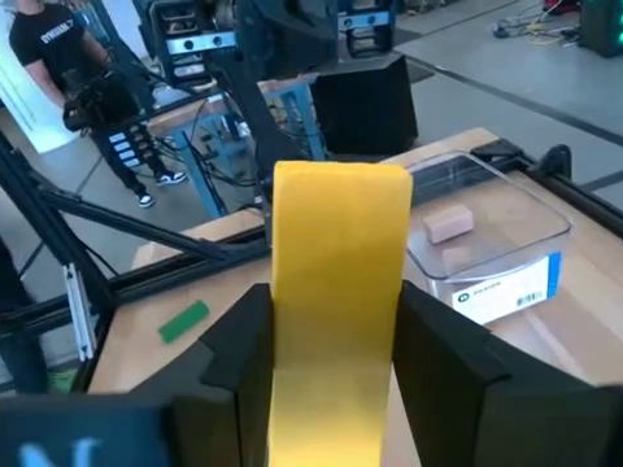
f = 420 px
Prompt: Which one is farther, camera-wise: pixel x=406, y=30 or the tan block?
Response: pixel x=406, y=30

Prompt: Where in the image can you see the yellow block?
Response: x=338, y=260

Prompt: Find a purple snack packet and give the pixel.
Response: I'd need a view that shows the purple snack packet, and this one doesn't.

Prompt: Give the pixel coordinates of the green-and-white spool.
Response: I can't tell, because I don't see any green-and-white spool.

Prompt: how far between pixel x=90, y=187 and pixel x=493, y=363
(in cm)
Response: 418.5 cm

